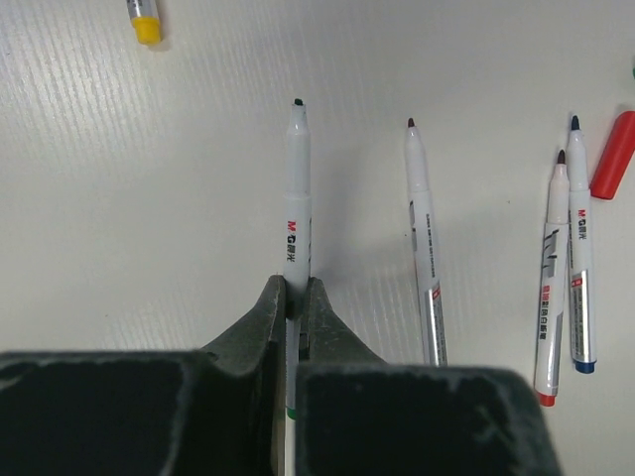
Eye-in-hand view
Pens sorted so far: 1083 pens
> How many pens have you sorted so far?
1083 pens
> Checking: how far is the blue-ended pen @ <577, 269> from the red-ended pen @ <548, 288>?
That's roughly 18 mm.
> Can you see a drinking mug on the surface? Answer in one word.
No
> What's nearer the camera in this picture, the red-ended pen @ <548, 288> or the green-ended pen @ <299, 198>?
The green-ended pen, it seems.
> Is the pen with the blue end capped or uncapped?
It is uncapped, with its tip exposed.
> distance the spot at pixel <606, 35> and the lone pen @ <422, 239>
They're about 131 mm apart.
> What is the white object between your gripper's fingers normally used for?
It is normally used for writing or drawing.
